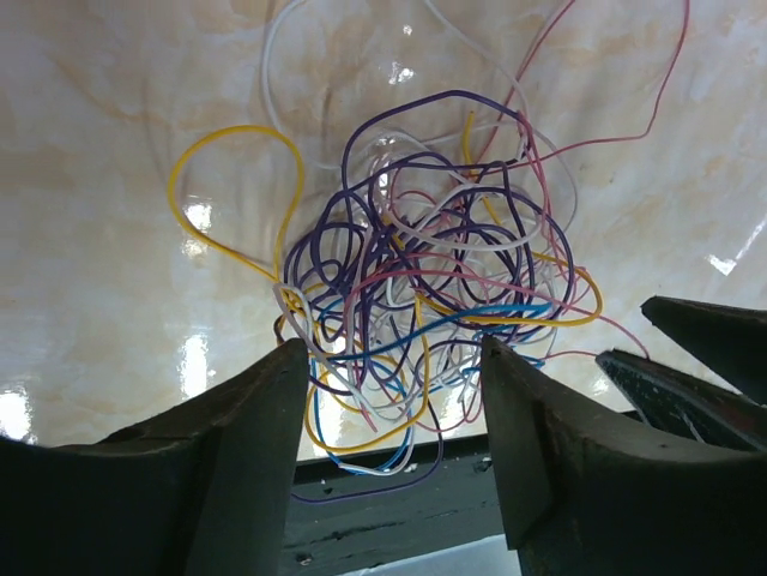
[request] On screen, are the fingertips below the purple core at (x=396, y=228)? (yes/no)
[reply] Yes.
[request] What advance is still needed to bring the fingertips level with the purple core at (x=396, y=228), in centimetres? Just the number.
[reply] 7.3
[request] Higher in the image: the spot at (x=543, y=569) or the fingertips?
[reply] The fingertips.
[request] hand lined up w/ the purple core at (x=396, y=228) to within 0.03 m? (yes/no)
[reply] Yes.
